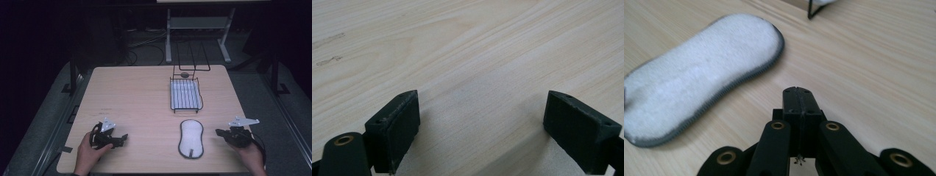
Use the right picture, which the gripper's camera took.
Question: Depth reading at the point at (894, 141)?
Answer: 12.3 cm

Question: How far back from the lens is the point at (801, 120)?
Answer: 7.5 cm

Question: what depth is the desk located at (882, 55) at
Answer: 16.3 cm

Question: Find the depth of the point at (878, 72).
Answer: 15.4 cm

